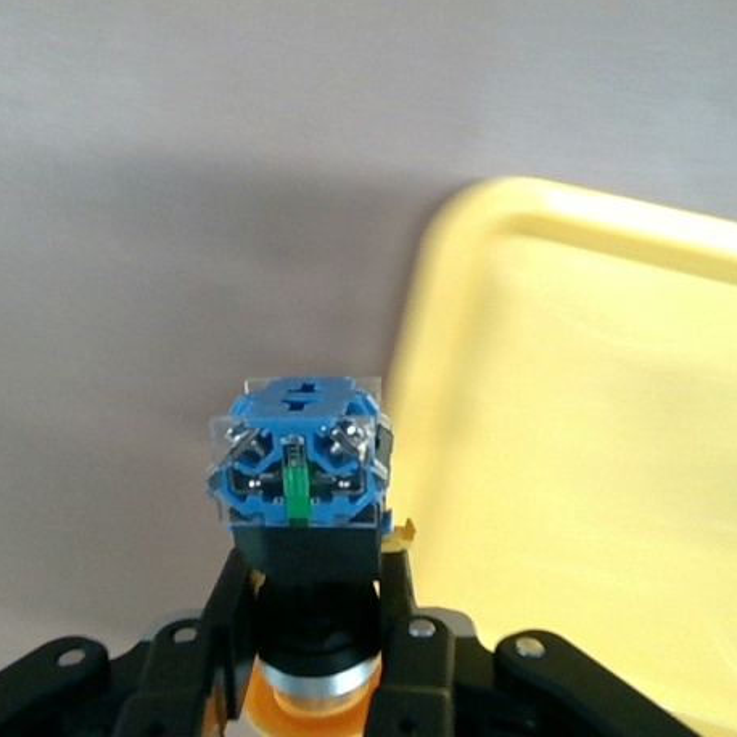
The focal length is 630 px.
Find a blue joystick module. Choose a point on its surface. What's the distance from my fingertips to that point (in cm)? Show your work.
Where the fingertips would meet: at (318, 580), depth ≈ 16.4 cm
Blue joystick module: at (304, 481), depth ≈ 11.9 cm
Ahead = object depth - fingertip depth = 11.9 - 16.4 = -4.5 cm
Right of the fingertips ≈ 0.0 cm
Down from the fingertips ≈ -3.5 cm
Total distance = √(ahead² + right² + down²) = √((-4.5)² + 0.0² + (-3.5)²) = 5.7 cm
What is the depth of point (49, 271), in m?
0.315
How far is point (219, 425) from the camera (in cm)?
12.3
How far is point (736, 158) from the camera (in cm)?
25.1
